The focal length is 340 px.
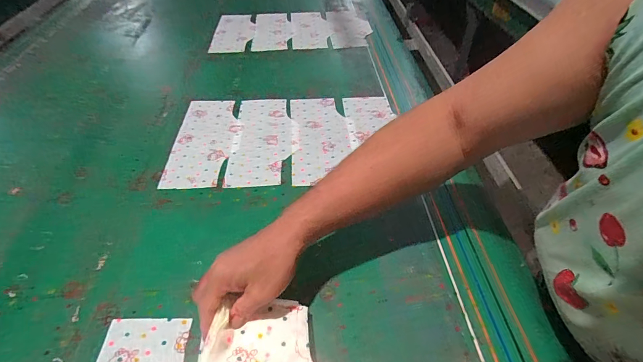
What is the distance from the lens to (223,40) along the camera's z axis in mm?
1057

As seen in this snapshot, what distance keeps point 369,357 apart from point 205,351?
0.19m

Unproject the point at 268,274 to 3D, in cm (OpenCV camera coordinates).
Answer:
(-5.8, 10.2, 37.3)

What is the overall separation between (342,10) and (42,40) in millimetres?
989

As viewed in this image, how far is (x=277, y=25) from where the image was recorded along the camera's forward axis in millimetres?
1127

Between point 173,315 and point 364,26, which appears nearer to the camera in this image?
point 173,315

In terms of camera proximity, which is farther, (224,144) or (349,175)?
(224,144)

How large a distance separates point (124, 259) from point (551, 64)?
0.58m

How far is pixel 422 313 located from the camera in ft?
1.49

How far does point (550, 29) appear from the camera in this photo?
11.99 inches

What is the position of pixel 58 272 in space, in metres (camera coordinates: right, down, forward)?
(-0.381, 0.133, 0.498)

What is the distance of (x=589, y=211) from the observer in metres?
0.32

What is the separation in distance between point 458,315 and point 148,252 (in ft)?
1.48

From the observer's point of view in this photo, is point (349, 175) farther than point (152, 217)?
No

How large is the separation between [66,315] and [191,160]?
31.4cm

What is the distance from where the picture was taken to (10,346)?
1.401ft

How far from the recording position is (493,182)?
605 mm

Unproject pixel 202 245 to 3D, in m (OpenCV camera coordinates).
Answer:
(-0.180, 0.098, 0.522)

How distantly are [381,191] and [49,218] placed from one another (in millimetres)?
546

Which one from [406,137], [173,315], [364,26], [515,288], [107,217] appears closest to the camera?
[406,137]

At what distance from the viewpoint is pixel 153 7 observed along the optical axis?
4.136 ft

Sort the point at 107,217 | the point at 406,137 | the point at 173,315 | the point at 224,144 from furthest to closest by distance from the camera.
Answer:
the point at 224,144 → the point at 107,217 → the point at 173,315 → the point at 406,137

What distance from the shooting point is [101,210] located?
0.57 metres
